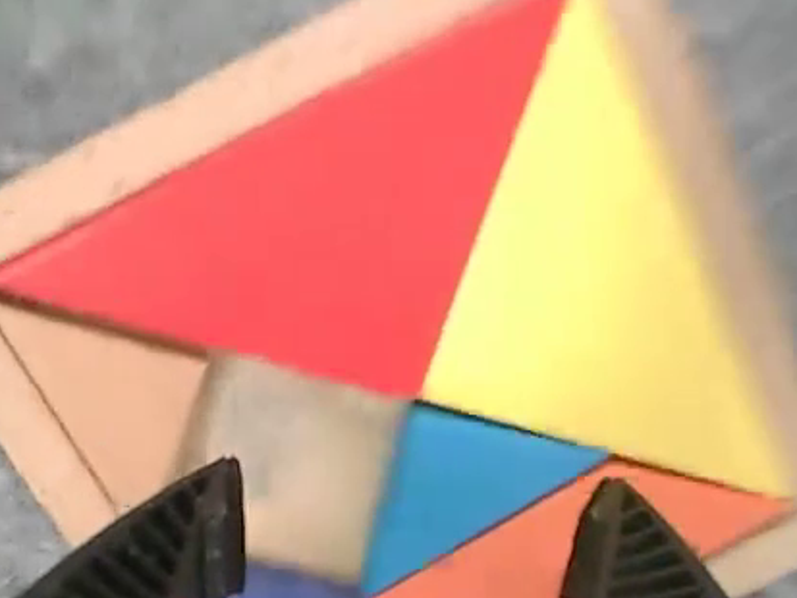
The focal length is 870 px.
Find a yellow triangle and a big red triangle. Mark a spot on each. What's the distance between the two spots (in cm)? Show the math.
Yellow triangle: at (589, 334), depth ≈ 14.5 cm
Big red triangle: at (305, 247), depth ≈ 13.9 cm
Offset in the image plane ≈ 4.9 cm
Depth offset = 14.5 - 13.9 = 0.6 cm
Straight-line distance = √(offset in the image plane² + depth offset²) = √(4.9² + 0.6²) = 4.9 cm
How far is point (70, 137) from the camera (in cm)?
13.8
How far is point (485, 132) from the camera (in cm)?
13.6
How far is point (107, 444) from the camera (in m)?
0.15
